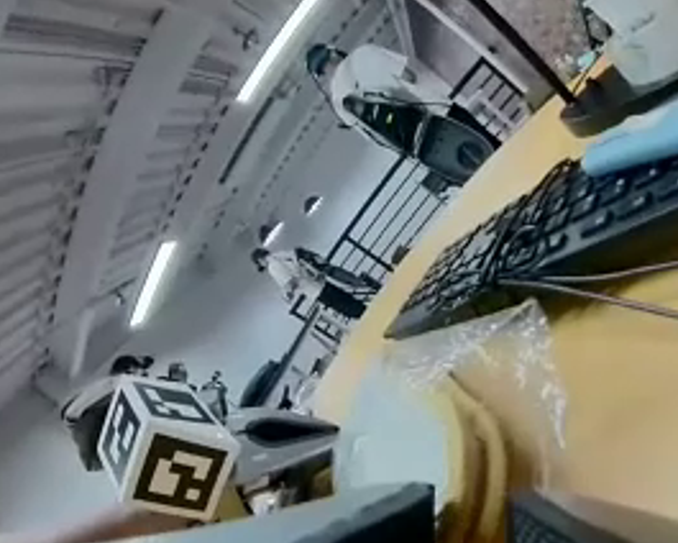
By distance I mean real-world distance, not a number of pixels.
pixel <185, 103>–pixel <617, 311> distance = 4.339 meters
range to pixel <617, 311> = 0.135 meters
camera-to-pixel <236, 477> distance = 0.288 meters
measured depth of pixel <397, 516> = 0.086 meters
pixel <213, 283> or pixel <185, 103> farther away = Pixel <213, 283>
measured distance pixel <397, 516> to pixel <236, 477> = 0.244 meters
larger camera distance pixel <482, 295> or pixel <124, 226> = Pixel <124, 226>
